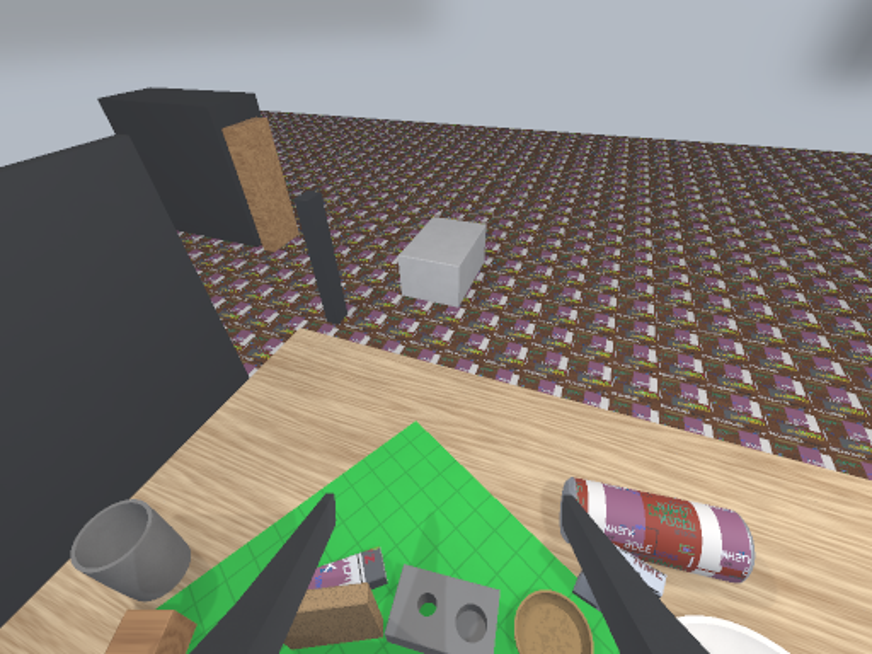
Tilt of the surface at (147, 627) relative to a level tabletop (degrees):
0
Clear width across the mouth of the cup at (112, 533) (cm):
4.6
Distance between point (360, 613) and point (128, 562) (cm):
17.4
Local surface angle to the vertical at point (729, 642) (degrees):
58
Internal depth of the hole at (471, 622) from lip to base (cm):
1.8
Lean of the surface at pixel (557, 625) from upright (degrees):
90
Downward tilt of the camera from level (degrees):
41
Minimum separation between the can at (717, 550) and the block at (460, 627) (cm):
6.9
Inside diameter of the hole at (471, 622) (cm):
2.3
